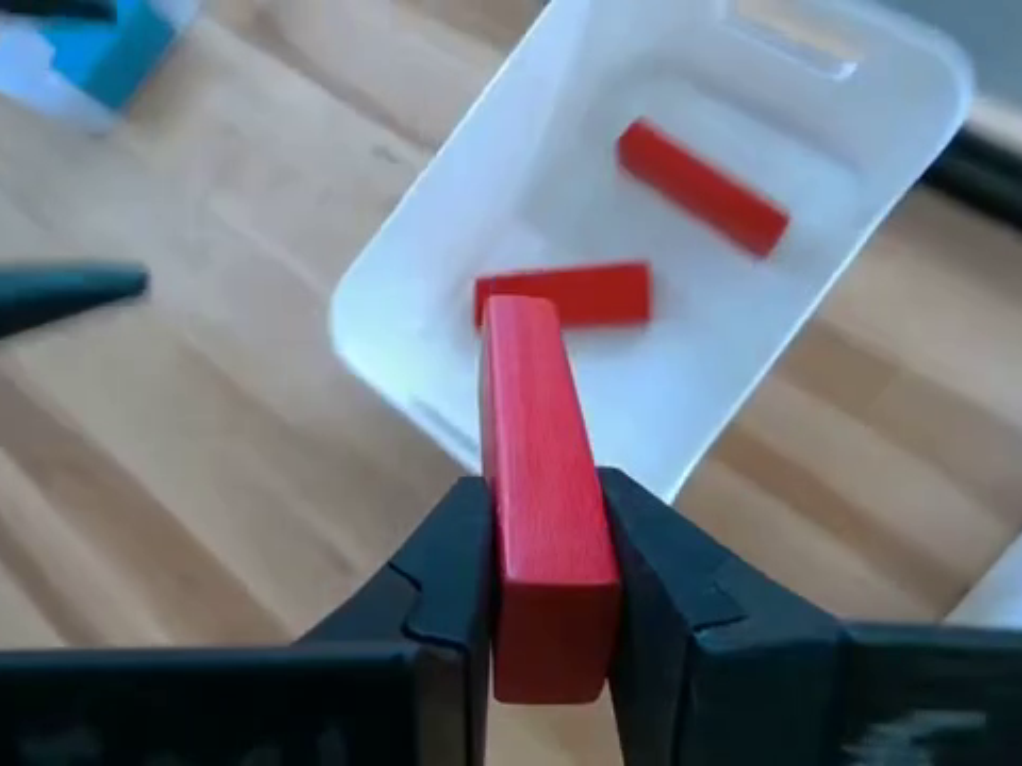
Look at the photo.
- What's the minimum gripper opening that fits around the red bar? Give it in inches. Number only.
= 0.6
